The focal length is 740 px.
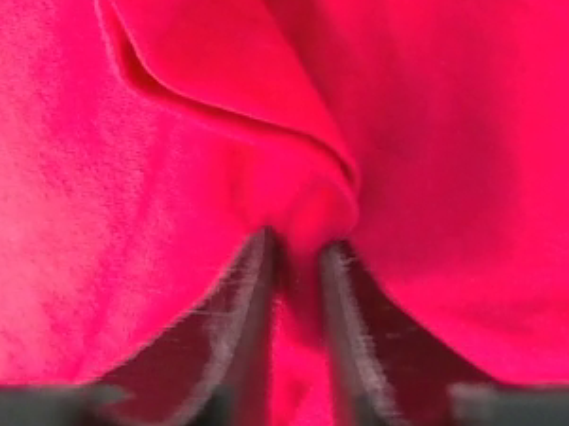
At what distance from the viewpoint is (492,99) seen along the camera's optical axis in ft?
0.436

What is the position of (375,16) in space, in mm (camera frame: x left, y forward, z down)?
(-17, 132, -36)

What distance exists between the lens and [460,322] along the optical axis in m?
0.150

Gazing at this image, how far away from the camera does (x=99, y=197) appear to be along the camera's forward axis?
6.41 inches

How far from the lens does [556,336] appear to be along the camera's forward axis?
0.146 metres

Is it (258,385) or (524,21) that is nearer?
(258,385)

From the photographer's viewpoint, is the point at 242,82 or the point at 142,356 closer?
the point at 142,356

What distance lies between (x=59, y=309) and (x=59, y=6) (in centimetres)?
7.2

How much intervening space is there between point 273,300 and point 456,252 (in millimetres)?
38

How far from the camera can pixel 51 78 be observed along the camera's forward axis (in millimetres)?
153

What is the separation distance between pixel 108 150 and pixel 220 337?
0.074 metres

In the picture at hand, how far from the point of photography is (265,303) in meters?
0.120

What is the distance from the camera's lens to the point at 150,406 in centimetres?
7.2

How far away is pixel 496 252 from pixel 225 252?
5.4 cm

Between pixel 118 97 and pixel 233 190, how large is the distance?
0.100 ft

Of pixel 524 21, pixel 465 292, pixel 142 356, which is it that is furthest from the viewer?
pixel 465 292

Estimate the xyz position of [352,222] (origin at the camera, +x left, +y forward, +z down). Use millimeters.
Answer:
(-13, 143, 2)

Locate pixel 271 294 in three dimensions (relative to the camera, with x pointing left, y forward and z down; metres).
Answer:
(0.002, 0.128, 0.014)

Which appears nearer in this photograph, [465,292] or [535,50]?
[535,50]

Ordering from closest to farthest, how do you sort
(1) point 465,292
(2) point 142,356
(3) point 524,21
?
(2) point 142,356
(3) point 524,21
(1) point 465,292

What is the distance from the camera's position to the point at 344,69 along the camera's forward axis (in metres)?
0.136

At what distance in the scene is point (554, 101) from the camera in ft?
0.426

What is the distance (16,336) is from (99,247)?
0.122 feet
